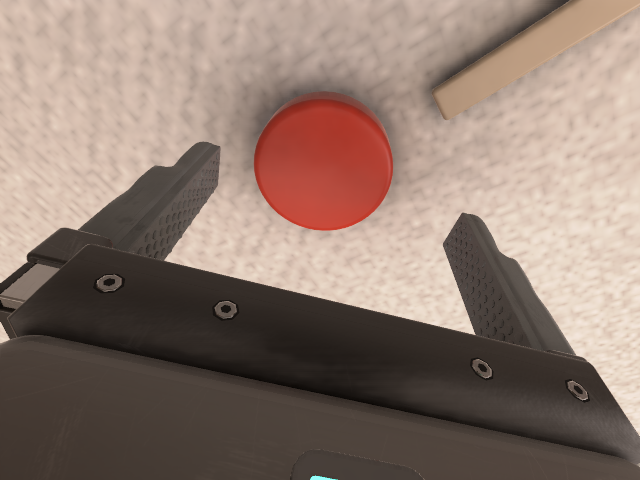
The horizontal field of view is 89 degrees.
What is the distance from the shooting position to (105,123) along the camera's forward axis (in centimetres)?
17.6

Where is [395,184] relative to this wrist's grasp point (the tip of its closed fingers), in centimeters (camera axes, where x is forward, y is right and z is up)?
(3.2, 3.3, 1.2)

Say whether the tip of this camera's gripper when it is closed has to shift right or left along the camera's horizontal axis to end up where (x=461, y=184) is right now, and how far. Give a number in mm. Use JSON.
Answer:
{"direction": "right", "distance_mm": 69}

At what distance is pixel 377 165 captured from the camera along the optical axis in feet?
0.513

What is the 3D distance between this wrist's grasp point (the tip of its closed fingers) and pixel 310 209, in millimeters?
27

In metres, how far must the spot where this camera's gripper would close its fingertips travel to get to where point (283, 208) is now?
0.037

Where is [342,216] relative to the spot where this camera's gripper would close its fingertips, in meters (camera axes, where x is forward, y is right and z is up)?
(0.024, 0.003, -0.007)

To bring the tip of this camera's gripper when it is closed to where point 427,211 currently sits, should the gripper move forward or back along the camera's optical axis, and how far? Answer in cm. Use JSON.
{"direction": "forward", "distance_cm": 4.0}

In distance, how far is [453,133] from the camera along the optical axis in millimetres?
164

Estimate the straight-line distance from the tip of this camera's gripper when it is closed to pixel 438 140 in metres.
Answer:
0.062

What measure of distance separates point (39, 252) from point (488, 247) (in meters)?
0.140

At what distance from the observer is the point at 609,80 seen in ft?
0.476

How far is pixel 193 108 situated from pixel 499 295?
0.162m

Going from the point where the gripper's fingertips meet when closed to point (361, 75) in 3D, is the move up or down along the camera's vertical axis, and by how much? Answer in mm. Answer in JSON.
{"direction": "up", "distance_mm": 57}

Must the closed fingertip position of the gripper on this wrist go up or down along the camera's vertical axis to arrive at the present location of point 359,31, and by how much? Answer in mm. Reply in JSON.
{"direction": "up", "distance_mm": 71}

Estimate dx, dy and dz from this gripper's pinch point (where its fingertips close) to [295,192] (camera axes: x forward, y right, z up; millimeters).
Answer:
(17, -22, 5)

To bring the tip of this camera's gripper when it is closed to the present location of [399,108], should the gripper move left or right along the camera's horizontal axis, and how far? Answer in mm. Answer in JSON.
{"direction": "right", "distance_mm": 30}

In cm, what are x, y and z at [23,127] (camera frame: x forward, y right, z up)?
(18.1, -16.4, 6.2)

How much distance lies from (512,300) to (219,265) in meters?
0.182

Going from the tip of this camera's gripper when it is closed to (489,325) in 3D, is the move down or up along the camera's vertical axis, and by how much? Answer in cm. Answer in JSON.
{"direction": "down", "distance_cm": 4.8}
